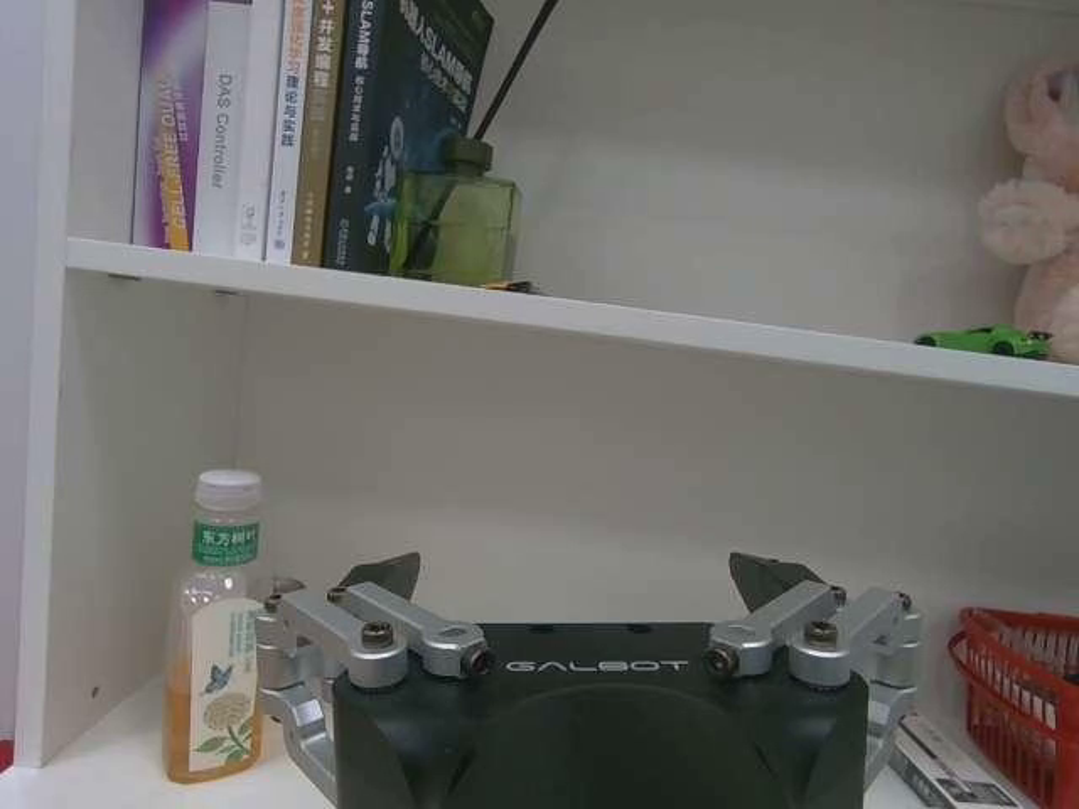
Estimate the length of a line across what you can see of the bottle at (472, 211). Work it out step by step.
Real size ≈ 9.3 cm
Edges: (397, 204), (518, 216)
Size in pixels = √((518 − 397)² + (216 − 204)²) = 122 px
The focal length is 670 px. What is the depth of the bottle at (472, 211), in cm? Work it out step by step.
Distance from the camera = focal length × real size ÷ size in pixels = 670 × 9.3 ÷ 122 = 51.1 cm
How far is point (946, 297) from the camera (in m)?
0.624
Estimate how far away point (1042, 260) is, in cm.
53.1
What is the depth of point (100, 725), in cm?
48.4
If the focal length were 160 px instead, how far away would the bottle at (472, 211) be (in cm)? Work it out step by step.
Distance from the camera = focal length × real size ÷ size in pixels = 160 × 9.3 ÷ 122 = 12.2 cm
